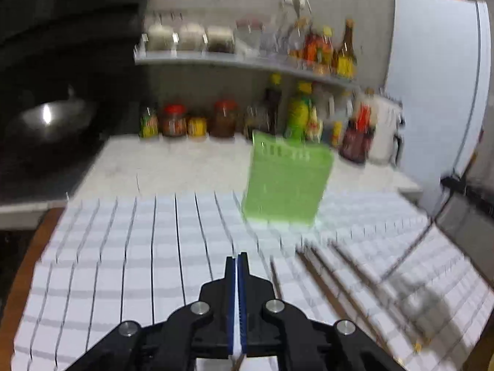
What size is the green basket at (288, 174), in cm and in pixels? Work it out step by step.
Real size ~ 15.0 cm
Edges: (281, 220), (294, 141)
Size in pixels = sqrt((294 - 281)**2 + (220 - 141)**2) = 80 px
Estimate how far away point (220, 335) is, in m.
0.070
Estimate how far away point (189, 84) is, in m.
0.686
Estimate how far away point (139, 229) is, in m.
0.345
